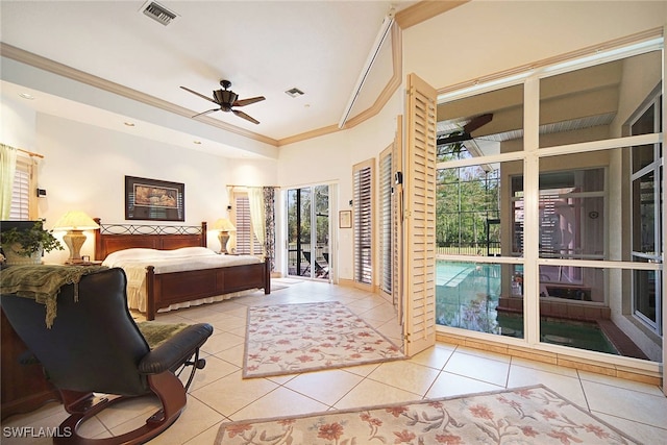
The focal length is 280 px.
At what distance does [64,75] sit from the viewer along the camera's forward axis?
3910 mm

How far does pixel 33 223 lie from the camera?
2.02 metres

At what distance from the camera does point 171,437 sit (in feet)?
5.22

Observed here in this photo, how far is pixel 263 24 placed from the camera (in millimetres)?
3104

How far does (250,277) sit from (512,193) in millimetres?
4175

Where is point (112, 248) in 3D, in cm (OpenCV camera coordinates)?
(-390, 46, 500)

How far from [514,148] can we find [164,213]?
6064 millimetres

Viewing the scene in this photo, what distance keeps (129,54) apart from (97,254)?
3283 millimetres

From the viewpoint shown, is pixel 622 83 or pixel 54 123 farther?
pixel 54 123

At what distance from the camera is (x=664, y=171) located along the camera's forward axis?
77.9 inches

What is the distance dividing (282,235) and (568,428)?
20.3 ft

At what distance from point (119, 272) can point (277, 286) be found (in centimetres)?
483

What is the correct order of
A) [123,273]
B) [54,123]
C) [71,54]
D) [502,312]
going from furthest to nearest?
1. [54,123]
2. [71,54]
3. [502,312]
4. [123,273]

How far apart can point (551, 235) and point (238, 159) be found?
6.46m

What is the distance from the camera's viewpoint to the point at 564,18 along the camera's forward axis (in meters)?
2.30

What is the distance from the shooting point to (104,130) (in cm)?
502

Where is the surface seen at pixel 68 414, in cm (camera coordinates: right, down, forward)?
(-168, 121, 179)

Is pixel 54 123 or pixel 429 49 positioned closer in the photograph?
pixel 429 49

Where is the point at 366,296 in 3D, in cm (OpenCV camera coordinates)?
(58, 131, 503)

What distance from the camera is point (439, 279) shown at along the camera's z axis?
119 inches

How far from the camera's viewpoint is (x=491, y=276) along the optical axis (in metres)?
2.90

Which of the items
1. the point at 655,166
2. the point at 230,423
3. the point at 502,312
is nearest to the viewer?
the point at 230,423

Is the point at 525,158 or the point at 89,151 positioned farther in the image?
the point at 89,151
